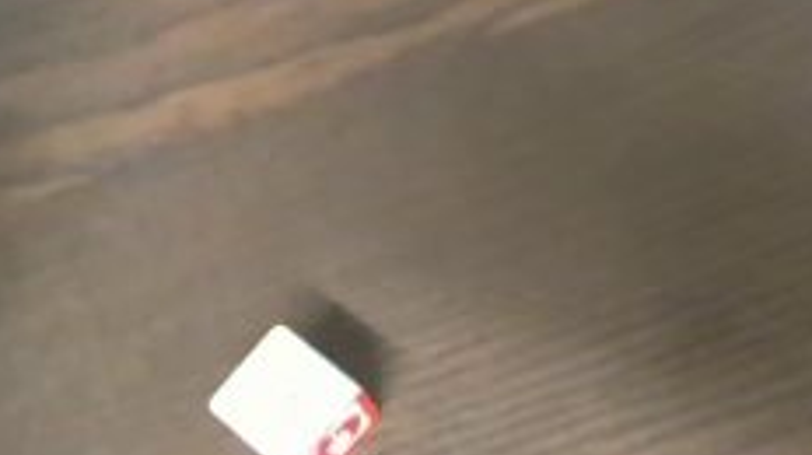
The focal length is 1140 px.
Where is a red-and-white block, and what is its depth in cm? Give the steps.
Pixel: (292, 404)
Edge pixels: (242, 361), (348, 453)
Span in the image = √((348 − 242)² + (453 − 361)²) = 140 px
Physical span ≈ 3.8 cm
Depth = focal length × physical span ÷ span in the image = 1140 × 3.8 ÷ 140 = 30.9 cm
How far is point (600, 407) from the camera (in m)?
0.31
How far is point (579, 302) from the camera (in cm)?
32.7
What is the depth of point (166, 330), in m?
0.35
